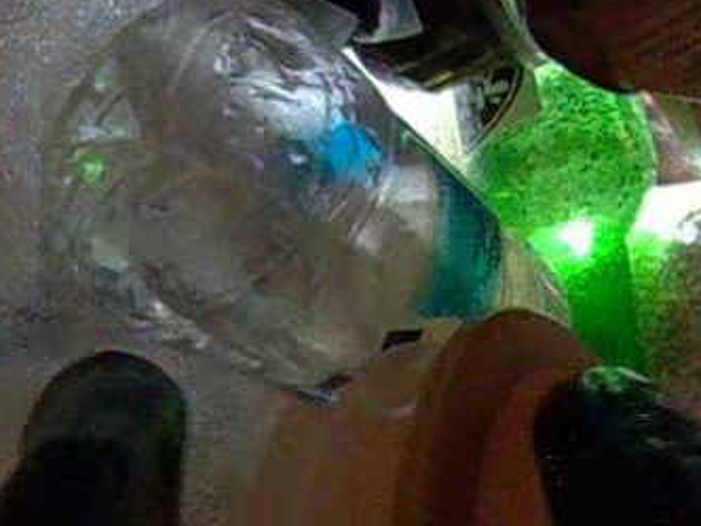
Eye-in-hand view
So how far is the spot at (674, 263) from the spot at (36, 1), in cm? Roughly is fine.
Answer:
Somewhere around 23 centimeters.
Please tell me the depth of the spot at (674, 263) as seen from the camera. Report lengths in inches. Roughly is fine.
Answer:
12 inches from the camera.
